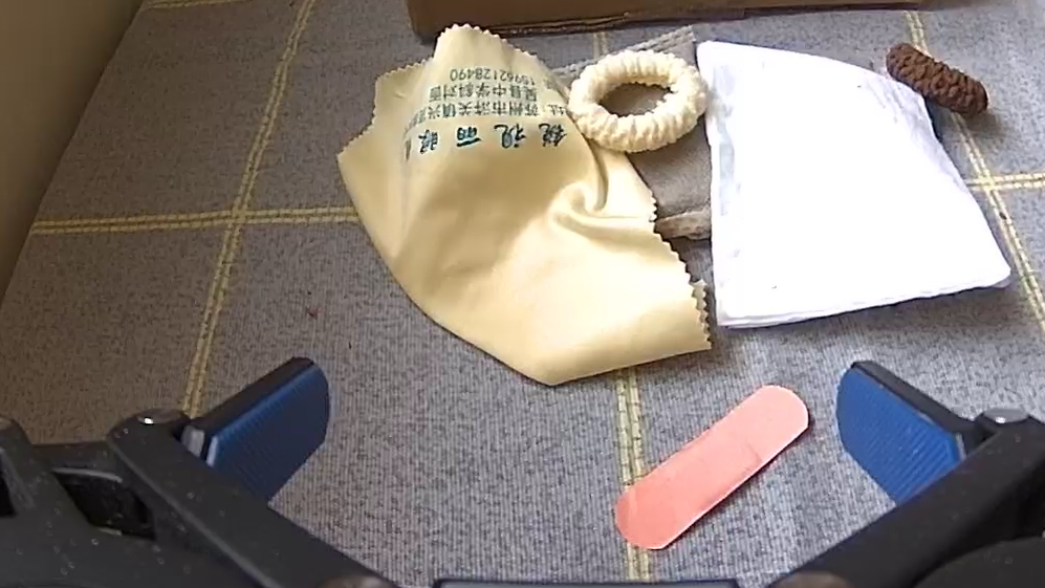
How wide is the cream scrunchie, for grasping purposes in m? 0.05 metres
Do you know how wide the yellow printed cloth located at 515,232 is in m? 0.09 metres
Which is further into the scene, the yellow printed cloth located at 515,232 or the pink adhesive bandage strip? the yellow printed cloth
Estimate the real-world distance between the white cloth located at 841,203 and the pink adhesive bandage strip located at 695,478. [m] 0.10 metres
